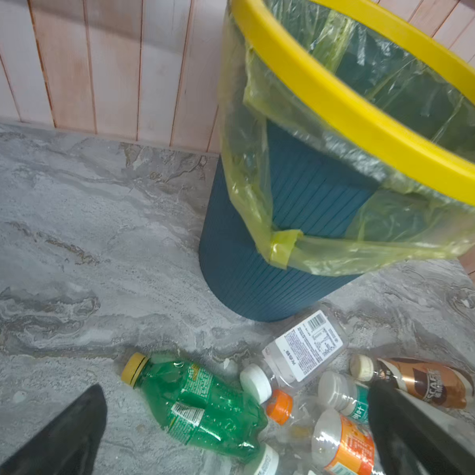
Prompt: If a crop mistakenly cut the part of the bin at <383, 162> out of the photo, which half was kept, left or right?
Response: Left

Prompt: Imagine wiping the image blank with a sideways stroke beginning at the left border. Does the bin at <383, 162> vanish ahead of the centre point?
Response: No

